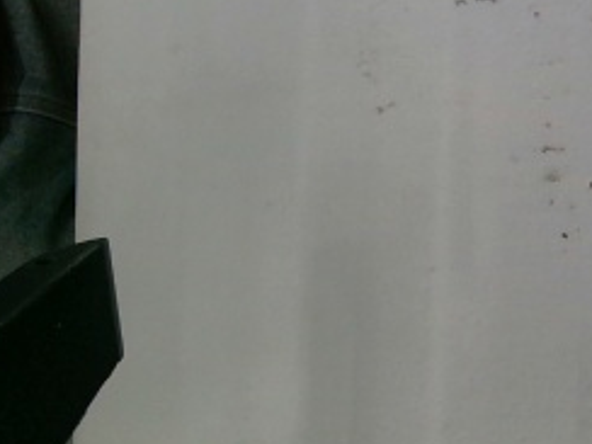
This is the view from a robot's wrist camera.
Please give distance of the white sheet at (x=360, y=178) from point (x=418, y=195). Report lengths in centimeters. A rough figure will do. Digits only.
2
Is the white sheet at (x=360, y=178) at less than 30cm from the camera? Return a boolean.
true
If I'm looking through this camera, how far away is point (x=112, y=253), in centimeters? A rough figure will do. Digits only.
21
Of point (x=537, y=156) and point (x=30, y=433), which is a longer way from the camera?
point (x=537, y=156)
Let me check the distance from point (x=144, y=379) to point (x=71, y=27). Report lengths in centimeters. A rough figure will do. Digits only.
24
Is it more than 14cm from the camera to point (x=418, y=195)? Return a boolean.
true
